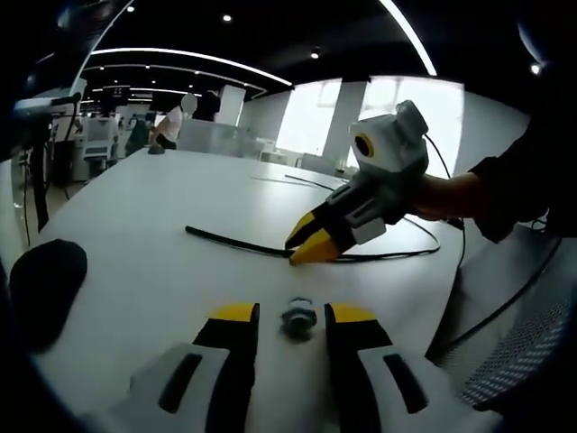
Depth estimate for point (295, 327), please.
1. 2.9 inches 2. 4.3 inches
2
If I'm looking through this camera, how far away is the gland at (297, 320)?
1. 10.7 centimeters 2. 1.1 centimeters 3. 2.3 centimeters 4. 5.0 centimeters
1
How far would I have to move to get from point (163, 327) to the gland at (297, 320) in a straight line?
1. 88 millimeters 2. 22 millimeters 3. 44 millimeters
1
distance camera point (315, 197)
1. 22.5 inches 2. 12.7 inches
1
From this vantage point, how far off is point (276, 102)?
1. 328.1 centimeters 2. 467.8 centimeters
2
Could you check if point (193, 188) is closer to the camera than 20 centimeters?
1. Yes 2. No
2
